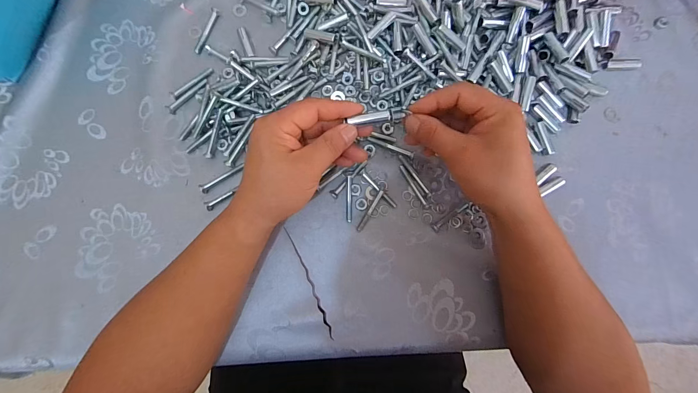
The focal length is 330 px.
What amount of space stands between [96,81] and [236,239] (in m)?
0.274

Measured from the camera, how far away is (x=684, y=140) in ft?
1.264

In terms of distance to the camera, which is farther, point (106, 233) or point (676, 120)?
point (676, 120)

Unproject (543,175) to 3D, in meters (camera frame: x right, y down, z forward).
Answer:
(0.217, -0.023, 0.362)

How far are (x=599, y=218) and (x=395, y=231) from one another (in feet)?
0.772

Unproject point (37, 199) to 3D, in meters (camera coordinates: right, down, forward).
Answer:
(-0.338, 0.003, 0.353)

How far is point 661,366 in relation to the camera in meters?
1.233

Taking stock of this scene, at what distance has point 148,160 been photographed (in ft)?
1.189

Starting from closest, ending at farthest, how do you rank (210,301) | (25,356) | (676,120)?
(210,301)
(25,356)
(676,120)

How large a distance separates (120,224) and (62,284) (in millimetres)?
84

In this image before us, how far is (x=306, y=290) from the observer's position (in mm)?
347

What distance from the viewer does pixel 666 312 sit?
1.174 ft

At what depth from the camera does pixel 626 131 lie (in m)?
0.383

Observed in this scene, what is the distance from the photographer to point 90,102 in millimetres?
370

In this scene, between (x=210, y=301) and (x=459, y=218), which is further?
(x=459, y=218)

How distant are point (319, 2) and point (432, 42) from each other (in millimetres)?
141

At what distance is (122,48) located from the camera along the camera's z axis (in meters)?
0.380

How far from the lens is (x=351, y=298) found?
34.7cm

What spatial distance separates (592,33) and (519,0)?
3.61 inches

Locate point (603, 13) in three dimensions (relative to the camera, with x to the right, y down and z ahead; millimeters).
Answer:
(288, -207, 368)

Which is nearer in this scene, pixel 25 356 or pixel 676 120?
pixel 25 356

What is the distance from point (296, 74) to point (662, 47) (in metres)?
0.444

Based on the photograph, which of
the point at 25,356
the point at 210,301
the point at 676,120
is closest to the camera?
the point at 210,301
